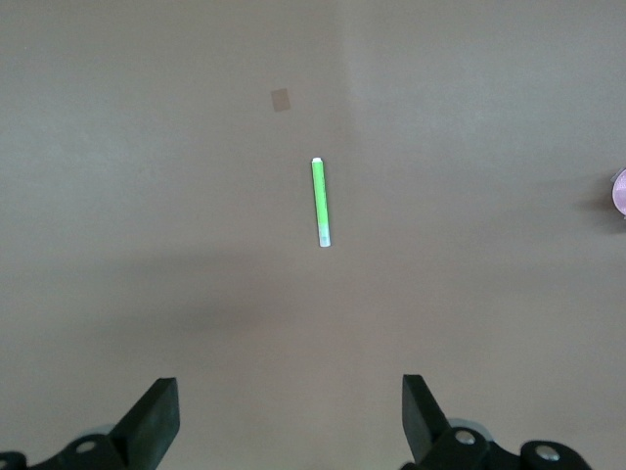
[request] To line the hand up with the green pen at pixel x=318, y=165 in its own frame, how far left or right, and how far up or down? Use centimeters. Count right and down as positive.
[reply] 1.3, -13.4
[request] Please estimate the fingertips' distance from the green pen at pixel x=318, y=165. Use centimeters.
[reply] 42.7
